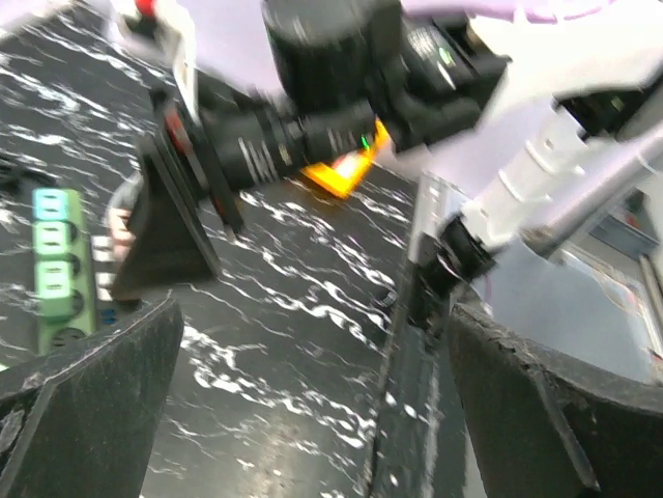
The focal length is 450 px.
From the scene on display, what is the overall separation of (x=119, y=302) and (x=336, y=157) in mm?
296

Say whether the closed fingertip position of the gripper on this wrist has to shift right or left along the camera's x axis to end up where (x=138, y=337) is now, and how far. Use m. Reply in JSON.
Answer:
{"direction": "left", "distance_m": 0.042}

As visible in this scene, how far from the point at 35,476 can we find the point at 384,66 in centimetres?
25.8

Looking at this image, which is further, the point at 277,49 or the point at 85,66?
the point at 85,66

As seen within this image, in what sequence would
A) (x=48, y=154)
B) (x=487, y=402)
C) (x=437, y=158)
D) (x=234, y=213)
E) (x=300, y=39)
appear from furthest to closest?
(x=437, y=158) > (x=48, y=154) > (x=234, y=213) > (x=300, y=39) > (x=487, y=402)

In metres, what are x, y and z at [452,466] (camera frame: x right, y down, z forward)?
(0.147, 0.265, 0.545)

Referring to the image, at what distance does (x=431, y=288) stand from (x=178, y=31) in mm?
544

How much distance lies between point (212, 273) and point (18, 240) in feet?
1.10

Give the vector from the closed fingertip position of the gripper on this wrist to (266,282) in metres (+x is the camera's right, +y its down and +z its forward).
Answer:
(-0.079, 0.026, 0.443)

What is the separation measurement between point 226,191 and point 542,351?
224 millimetres

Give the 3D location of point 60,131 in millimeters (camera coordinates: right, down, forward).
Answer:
(-371, -161, 597)

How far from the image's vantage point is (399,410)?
1.841 feet

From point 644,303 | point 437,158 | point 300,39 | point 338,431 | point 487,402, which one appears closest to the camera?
point 487,402

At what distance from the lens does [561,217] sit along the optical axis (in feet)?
2.86

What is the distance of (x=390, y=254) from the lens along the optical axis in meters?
0.73

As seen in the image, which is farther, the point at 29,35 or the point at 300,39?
the point at 29,35

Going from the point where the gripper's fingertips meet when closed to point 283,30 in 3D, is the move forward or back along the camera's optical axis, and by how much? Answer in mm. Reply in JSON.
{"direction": "forward", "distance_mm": 75}

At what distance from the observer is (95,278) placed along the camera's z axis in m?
0.47

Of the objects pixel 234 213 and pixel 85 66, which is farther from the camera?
pixel 85 66

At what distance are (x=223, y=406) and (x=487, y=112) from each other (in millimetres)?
378

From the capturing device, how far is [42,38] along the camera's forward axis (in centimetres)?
69.1

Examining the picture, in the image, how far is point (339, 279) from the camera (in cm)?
65.1

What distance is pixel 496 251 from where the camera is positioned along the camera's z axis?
2.011 feet

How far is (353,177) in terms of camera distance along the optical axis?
2.456ft

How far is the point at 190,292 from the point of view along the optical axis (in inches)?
21.10

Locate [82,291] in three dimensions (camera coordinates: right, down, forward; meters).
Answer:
(-0.257, 0.043, 0.450)

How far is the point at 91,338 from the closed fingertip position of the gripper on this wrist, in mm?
68
